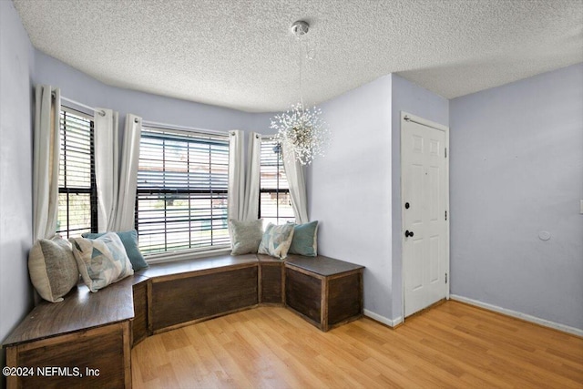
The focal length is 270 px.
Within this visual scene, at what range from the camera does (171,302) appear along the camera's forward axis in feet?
8.95

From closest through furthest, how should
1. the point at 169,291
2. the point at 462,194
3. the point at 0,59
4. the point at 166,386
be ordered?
the point at 0,59, the point at 166,386, the point at 169,291, the point at 462,194

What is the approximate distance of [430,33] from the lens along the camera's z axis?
2.02 meters

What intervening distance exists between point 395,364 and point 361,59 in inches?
103

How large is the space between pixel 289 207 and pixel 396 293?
1.83 m

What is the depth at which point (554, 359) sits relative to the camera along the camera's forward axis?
2174mm

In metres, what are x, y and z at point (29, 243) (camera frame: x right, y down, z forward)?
(-1.94, 0.36, 1.97)

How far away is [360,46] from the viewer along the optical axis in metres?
2.19

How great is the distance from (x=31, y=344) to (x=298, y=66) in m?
2.78

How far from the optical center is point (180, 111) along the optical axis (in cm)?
341

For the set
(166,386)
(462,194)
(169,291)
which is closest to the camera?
(166,386)

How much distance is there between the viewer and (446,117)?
11.3 ft

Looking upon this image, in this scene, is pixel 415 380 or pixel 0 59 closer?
pixel 0 59

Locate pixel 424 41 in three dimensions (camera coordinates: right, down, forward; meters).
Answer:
(1.07, -1.22, 2.13)

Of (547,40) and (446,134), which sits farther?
(446,134)

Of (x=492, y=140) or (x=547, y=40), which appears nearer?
(x=547, y=40)

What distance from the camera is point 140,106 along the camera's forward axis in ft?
10.3

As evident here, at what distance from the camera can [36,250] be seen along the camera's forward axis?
1.93 m

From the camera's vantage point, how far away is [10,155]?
65.2 inches

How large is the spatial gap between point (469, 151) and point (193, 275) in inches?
140

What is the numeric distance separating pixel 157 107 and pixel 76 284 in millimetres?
2092

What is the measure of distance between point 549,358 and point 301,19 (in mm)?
3302

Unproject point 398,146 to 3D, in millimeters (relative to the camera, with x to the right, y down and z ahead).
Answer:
(1121, -506, 2789)
